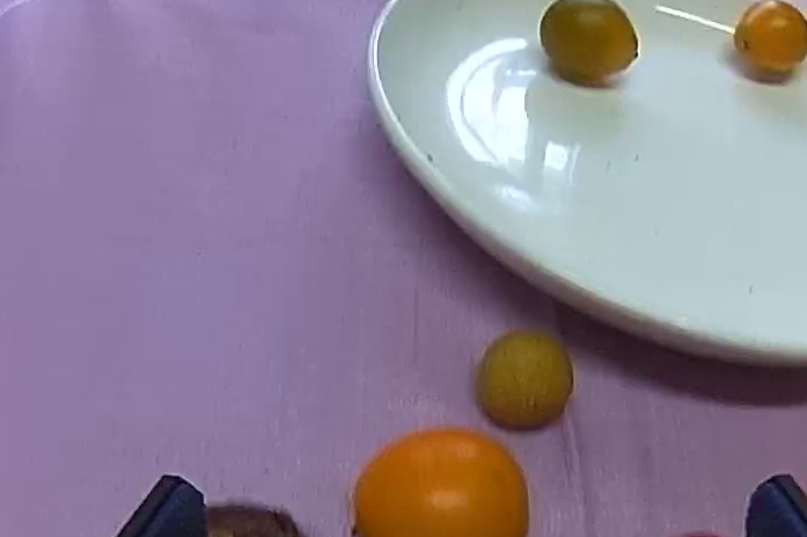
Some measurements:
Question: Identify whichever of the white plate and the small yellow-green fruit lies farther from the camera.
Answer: The white plate.

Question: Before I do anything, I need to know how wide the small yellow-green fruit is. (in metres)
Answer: 0.026 metres.

